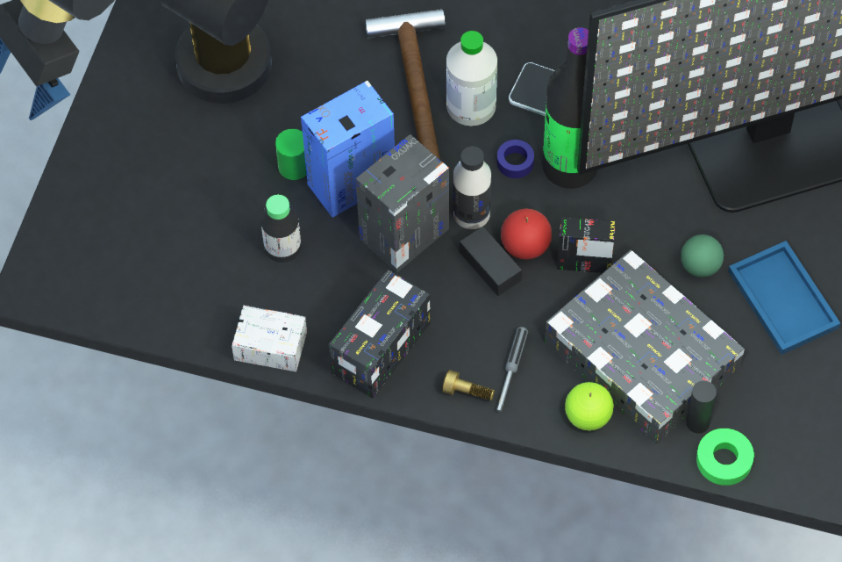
What depth would a depth sensor at the camera report for pixel (x=788, y=148) in feet? Leave out the unit.
=> 10.8
Length of the straight line joining the tray at (x=783, y=297) and the ball at (x=702, y=255) in feet? Leave out the unit.
=> 0.4
How far from the camera would you say the tray at (x=783, y=297) is in feet? Leave out the unit.
=> 10.5
Find the depth of the ball at (x=702, y=255). Answer in feet. Leave out the unit.
=> 10.4
